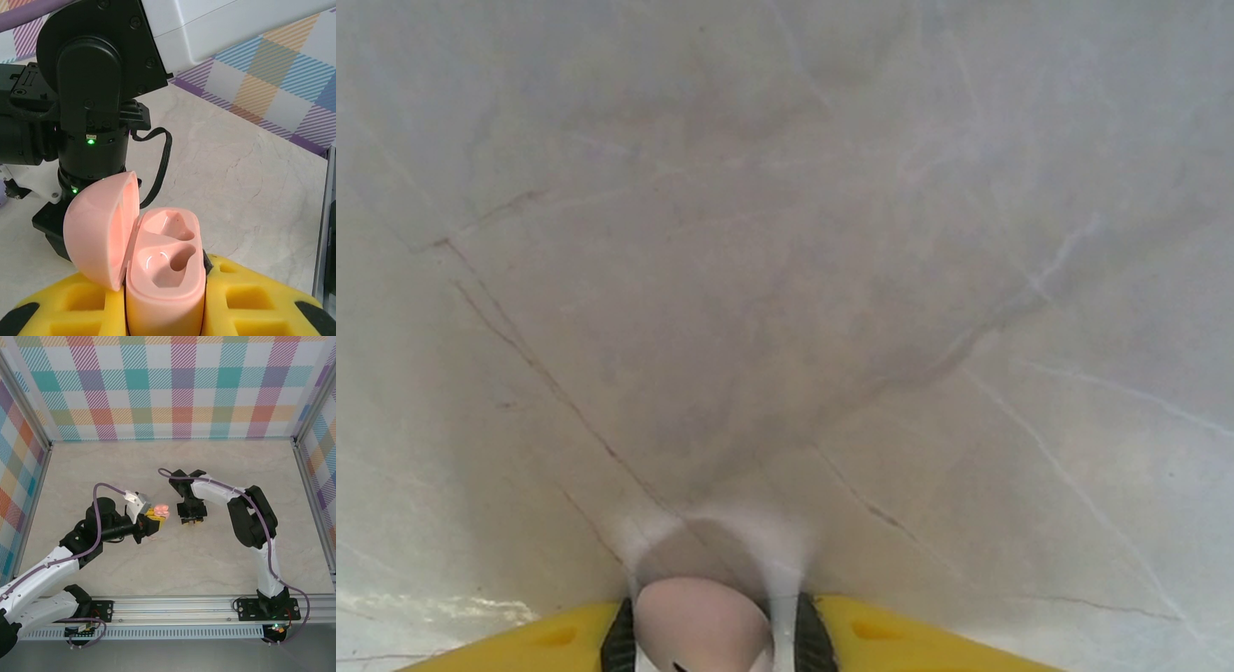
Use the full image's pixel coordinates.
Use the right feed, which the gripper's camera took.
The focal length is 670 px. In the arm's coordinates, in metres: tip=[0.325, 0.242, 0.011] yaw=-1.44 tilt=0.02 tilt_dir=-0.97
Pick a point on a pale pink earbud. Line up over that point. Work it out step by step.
Pale pink earbud: at (696, 640)
Spot straight below the gripper: (712, 630)
Error right in the image ≈ -0.002 m
Error up in the image ≈ 0.006 m
Image right, in the arm's axes = (cos(yaw), sin(yaw)) = (cos(-1.44), sin(-1.44)) = (0.130, -0.991)
Image up, in the arm's axes = (-sin(yaw), cos(yaw)) = (0.991, 0.130)
Move = error right × image right + error up × image up = -0.002 × (0.130, -0.991) + 0.006 × (0.991, 0.130) = (0.006, 0.003) m
Goal = tip + move = (0.325, 0.242) + (0.006, 0.003) = (0.331, 0.245) m
Distance to move = √(0.006² + 0.003²) = 0.007 m
Lined up before moving (within 0.02 m)? 0.007 < 0.02, so yes
